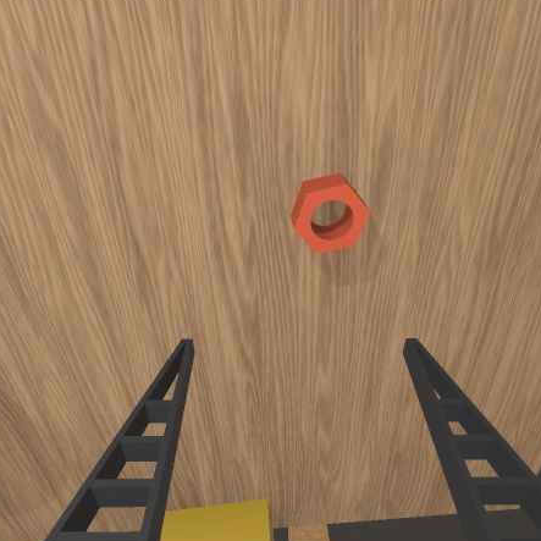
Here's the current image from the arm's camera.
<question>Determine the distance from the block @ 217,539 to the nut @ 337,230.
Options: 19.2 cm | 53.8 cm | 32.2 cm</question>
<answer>32.2 cm</answer>
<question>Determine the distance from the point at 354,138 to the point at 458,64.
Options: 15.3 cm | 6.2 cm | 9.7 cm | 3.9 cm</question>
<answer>6.2 cm</answer>
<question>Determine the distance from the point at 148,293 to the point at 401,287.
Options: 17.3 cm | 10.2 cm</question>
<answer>17.3 cm</answer>
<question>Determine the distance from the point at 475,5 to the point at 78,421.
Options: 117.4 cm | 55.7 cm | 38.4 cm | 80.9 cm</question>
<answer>38.4 cm</answer>
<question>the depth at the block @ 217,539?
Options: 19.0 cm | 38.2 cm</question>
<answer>38.2 cm</answer>
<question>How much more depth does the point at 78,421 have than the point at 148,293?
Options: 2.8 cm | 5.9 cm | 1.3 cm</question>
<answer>5.9 cm</answer>
